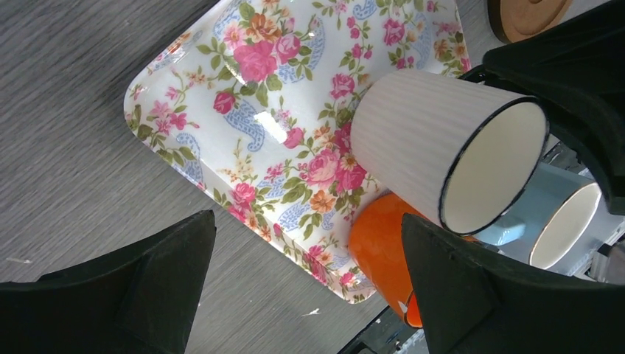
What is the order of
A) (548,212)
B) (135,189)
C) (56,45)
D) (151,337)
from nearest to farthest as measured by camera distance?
(151,337) < (56,45) < (135,189) < (548,212)

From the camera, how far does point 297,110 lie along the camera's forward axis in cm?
21.4

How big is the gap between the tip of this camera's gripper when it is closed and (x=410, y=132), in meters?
0.09

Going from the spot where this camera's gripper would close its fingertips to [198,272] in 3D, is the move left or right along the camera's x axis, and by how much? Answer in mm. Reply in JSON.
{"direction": "left", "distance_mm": 44}

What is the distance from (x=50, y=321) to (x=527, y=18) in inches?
14.24

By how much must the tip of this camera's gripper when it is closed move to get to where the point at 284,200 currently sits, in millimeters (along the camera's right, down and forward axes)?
(-19, -1, 94)

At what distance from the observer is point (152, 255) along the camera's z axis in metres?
0.09

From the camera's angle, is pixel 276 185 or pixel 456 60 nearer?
pixel 276 185

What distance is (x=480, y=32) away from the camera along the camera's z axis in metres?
0.27

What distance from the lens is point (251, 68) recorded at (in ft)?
0.62

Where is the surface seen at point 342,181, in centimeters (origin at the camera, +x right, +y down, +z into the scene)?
(2.5, 0.2, 26.3)

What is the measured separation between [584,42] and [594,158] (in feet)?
0.21

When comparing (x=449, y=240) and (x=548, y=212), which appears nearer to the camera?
(x=449, y=240)

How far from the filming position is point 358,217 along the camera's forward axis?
0.29m

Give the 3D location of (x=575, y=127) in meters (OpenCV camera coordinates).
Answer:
(0.152, -0.029, 0.182)

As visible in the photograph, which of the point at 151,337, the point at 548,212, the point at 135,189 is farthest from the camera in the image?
the point at 548,212

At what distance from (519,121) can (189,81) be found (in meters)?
0.20

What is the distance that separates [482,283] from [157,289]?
9.1cm

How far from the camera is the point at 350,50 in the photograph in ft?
0.70

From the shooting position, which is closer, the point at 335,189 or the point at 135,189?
the point at 135,189

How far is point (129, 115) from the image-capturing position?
15.5 cm

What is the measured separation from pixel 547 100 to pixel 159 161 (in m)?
0.24

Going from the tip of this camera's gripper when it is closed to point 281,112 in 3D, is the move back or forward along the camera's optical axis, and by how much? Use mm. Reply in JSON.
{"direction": "forward", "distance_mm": 60}

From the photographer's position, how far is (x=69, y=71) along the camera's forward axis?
0.497ft

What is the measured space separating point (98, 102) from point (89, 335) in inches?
5.33

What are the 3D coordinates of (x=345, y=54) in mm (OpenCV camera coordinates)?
(22, -83, 213)

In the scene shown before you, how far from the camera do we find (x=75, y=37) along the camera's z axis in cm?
14.7
